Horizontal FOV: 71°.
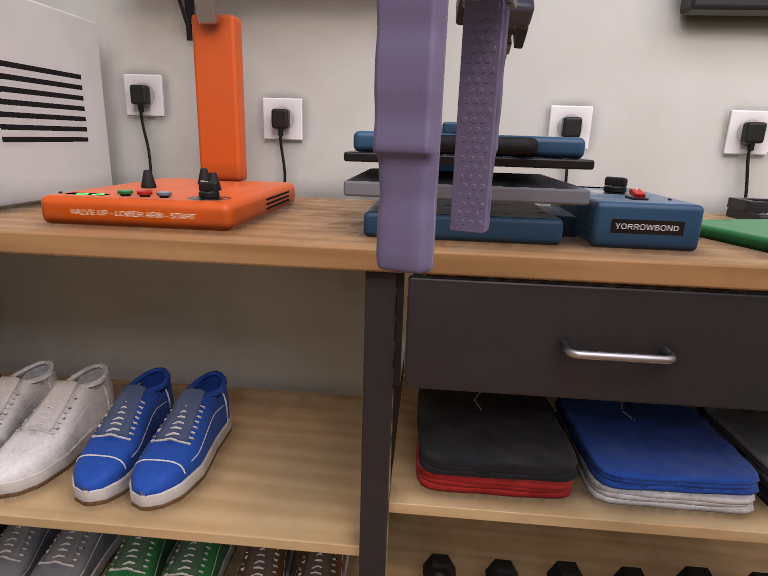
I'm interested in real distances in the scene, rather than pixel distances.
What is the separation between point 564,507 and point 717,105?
837 mm

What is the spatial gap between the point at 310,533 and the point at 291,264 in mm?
428

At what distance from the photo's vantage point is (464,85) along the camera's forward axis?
0.24 meters

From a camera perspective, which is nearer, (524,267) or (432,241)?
(432,241)

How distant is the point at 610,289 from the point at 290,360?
830mm

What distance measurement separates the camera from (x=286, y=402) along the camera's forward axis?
3.978 ft

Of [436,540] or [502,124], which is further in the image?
[436,540]

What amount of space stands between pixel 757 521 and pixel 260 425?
85.9cm

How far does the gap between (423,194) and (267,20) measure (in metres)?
1.09

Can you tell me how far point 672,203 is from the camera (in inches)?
26.75

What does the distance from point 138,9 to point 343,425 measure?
957 mm

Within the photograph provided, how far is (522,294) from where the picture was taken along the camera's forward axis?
65.5cm

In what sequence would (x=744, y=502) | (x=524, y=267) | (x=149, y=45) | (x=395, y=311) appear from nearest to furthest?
(x=524, y=267), (x=395, y=311), (x=744, y=502), (x=149, y=45)

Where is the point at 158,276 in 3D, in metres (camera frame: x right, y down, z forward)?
(-0.528, -0.027, 1.260)

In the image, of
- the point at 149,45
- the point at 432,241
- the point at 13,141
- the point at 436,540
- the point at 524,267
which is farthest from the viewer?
the point at 436,540

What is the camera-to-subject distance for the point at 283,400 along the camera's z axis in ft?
4.01

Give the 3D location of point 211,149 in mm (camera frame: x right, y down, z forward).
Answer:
(-322, -259, 1006)

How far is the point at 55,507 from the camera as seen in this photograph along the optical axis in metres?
0.85

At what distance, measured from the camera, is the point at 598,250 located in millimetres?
680

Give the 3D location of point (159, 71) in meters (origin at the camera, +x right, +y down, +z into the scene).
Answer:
(-0.474, -0.457, 1.136)

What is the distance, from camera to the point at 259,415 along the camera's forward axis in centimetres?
115.3

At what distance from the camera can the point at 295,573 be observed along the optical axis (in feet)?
3.60

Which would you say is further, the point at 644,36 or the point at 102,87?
the point at 102,87
